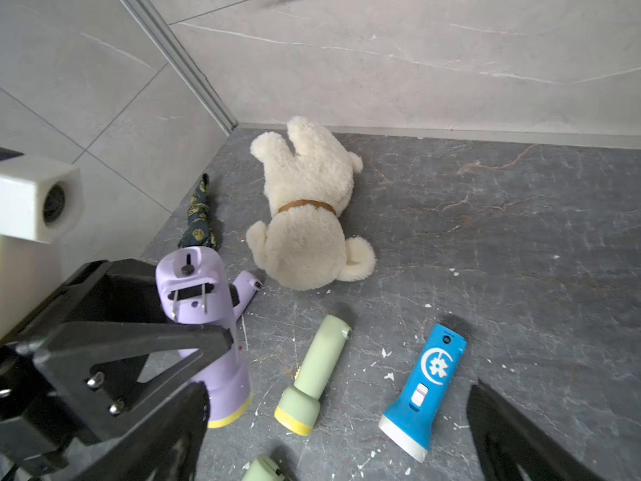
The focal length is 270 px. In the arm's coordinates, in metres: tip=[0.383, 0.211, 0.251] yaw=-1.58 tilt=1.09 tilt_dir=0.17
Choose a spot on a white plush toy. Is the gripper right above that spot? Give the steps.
White plush toy: pixel (303, 251)
Going straight down, the gripper lands at: (412, 421)
Offset right in the picture ≈ -0.102 m
Offset up in the picture ≈ 0.163 m
Picture right, in the arm's axes = (cos(yaw), sin(yaw)) = (cos(-1.58), sin(-1.58)) = (-0.009, -1.000)
Picture up, in the arm's axes = (-sin(yaw), cos(yaw)) = (1.000, -0.009)
Move = offset right · picture right + offset up · picture up = -0.102 · (-0.009, -1.000) + 0.163 · (1.000, -0.009) = (0.164, 0.101) m
New position = tip + move = (0.383, 0.211) + (0.164, 0.101) = (0.547, 0.312) m
Length of the move = √(0.164² + 0.101²) = 0.193 m
Lined up (within 0.02 m)? 0.193 ≥ 0.02, so no
